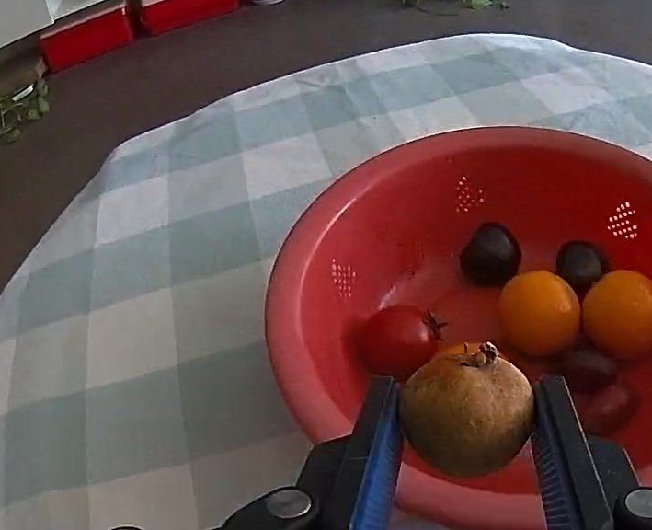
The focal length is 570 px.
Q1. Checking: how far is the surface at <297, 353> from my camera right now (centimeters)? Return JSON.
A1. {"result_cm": 20.6}

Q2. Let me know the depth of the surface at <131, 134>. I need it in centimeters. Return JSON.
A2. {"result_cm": 142.7}

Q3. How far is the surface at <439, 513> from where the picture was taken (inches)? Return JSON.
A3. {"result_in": 6.1}

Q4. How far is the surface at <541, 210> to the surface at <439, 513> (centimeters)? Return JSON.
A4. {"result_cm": 17.5}

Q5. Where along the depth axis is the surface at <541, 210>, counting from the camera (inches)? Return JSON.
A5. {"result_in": 10.8}

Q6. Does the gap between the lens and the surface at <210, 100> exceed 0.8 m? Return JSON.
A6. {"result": true}

